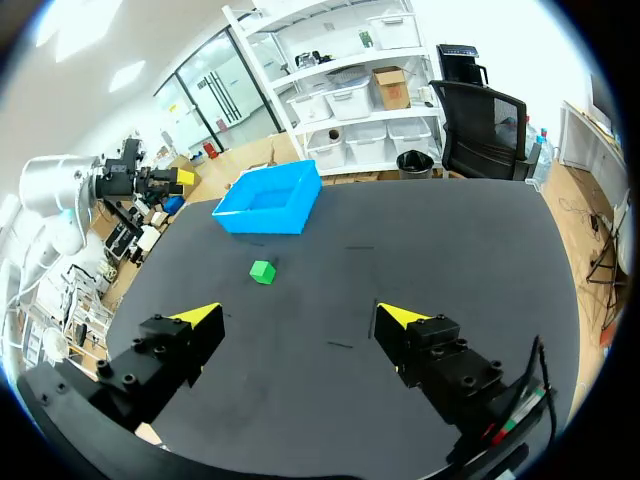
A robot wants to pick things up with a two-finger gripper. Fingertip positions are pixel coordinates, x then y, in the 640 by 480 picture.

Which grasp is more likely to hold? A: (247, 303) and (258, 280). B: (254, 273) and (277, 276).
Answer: B

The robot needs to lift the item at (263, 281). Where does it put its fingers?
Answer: [[257, 292], [274, 259]]

